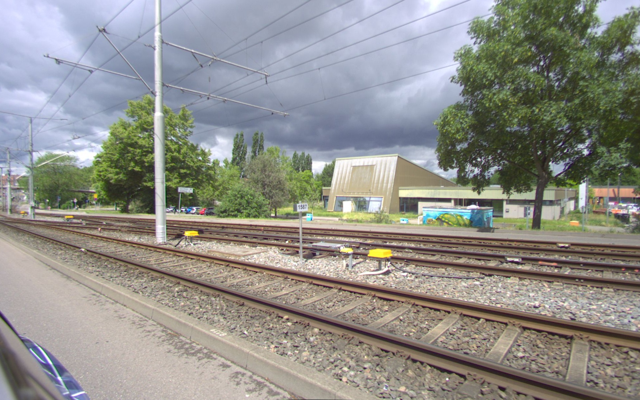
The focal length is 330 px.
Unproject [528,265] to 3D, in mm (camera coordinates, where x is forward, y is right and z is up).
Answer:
(7088, 4558, -1375)

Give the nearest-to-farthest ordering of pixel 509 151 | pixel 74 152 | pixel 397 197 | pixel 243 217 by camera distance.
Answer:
pixel 509 151 < pixel 243 217 < pixel 74 152 < pixel 397 197

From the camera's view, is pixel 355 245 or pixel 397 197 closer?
pixel 355 245

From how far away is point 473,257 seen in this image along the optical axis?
7.91 meters

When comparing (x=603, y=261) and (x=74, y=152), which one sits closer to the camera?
(x=603, y=261)

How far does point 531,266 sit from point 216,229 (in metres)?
14.4

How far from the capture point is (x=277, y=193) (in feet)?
116

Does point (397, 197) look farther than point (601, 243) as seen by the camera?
Yes

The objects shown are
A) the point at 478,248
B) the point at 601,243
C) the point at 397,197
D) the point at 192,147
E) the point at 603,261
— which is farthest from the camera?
the point at 397,197

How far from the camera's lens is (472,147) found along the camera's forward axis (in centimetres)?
1642

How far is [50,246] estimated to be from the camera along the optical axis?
38.2 feet

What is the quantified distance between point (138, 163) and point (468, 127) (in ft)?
135

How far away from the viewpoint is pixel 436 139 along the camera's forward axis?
16.8 metres

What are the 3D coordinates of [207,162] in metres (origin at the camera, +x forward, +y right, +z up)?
(44.30, -14.32, 4.66)

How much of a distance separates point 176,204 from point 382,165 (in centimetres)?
3397

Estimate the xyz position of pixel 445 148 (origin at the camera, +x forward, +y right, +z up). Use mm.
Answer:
(15697, 6160, 2306)

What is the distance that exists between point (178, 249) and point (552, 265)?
10126 mm

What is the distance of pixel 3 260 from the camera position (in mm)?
9165

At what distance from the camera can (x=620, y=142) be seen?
14361 mm

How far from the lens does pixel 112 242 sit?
1287 cm

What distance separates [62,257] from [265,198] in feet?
90.5

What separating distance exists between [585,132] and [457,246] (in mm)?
8808

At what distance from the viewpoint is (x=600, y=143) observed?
14.6 meters
